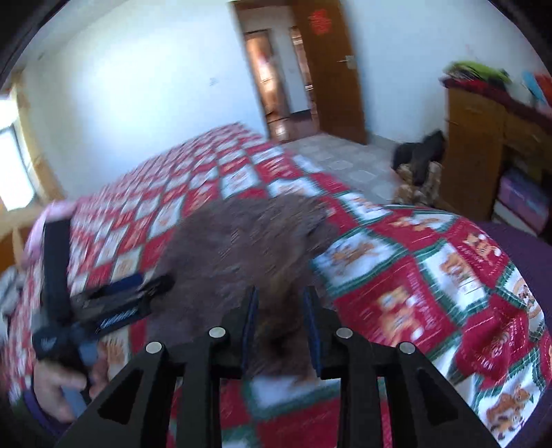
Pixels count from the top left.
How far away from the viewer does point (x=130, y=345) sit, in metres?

It's about 0.203 m away.

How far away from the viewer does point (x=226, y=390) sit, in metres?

It's about 0.136 m away.

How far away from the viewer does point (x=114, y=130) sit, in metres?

It's about 1.572 m away.

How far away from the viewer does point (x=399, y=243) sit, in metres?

It's about 0.204 m away.

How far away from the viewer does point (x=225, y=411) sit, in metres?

It's about 0.121 m away.

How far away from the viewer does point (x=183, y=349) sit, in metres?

It's about 0.063 m away.

